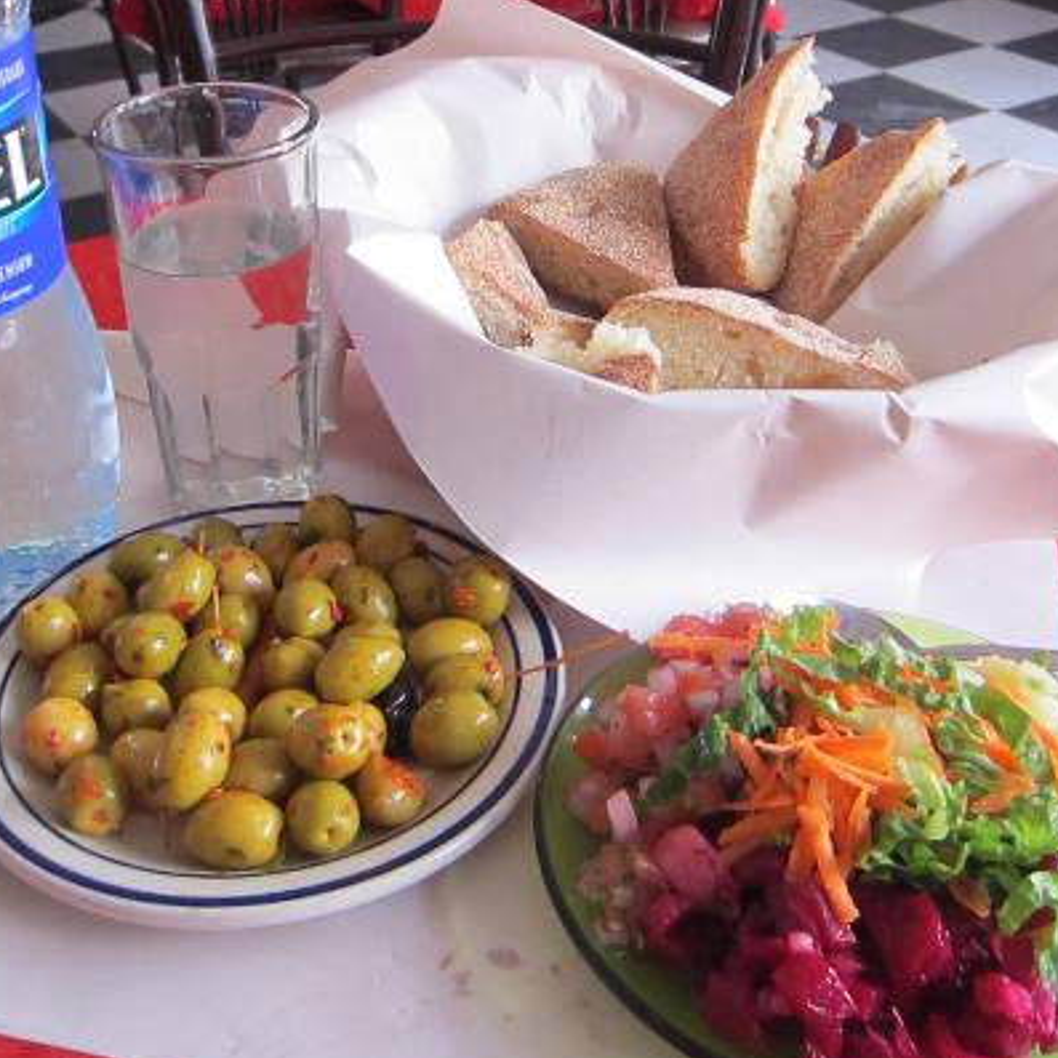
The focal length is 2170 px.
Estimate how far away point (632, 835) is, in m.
0.487
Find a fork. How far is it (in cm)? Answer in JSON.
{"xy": [1056, 659], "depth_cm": 53.8}
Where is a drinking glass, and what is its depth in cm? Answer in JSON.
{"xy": [219, 281], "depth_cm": 61.8}
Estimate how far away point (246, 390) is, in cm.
63.8
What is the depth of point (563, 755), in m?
0.516
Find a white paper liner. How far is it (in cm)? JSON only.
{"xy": [750, 467], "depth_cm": 56.4}
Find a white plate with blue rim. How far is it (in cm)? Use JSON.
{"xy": [291, 878], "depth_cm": 48.6}
